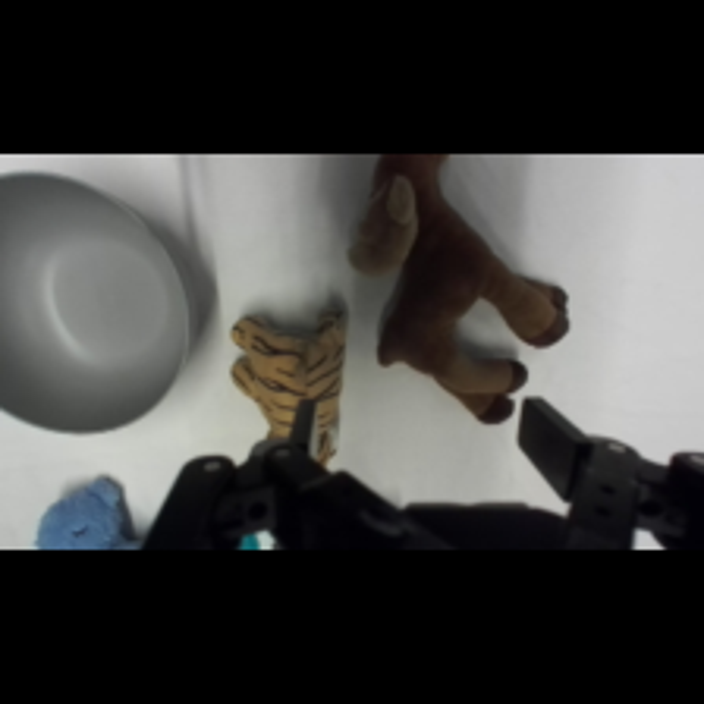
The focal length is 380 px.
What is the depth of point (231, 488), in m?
0.100
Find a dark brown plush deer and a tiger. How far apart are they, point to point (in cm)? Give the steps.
Dark brown plush deer: pixel (447, 290), depth ≈ 25.2 cm
Tiger: pixel (290, 375), depth ≈ 25.4 cm
Gap across the image ≈ 11.9 cm
Depth gap = 25.4 - 25.2 = 0.2 cm
Straight-line distance = √(gap across the image² + depth gap²) = √(11.9² + 0.2²) = 11.9 cm
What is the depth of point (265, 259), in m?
0.299
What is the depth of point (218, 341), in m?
0.318
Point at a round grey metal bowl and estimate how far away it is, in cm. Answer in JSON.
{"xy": [86, 300], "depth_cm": 30.7}
